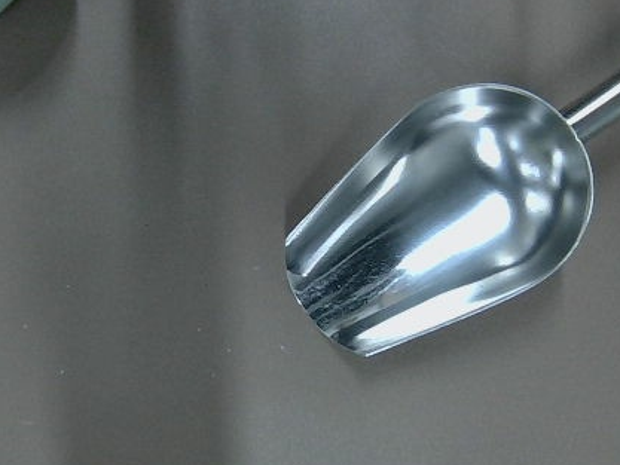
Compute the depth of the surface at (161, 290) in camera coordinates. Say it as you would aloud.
Thirty-five centimetres

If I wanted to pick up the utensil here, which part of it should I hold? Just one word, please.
Handle

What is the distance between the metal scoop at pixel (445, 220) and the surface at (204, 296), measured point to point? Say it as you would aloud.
Twelve centimetres

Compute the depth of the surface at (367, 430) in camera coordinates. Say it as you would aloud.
Thirty-four centimetres

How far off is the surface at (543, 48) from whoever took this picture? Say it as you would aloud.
Thirty-five centimetres

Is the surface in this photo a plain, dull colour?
Yes, it's a plain grey-brown.

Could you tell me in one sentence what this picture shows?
A shiny, empty metal scoop lies on a plain grey-brown surface, with its handle running out of view at the right and a bit of something greenish in the top left corner.

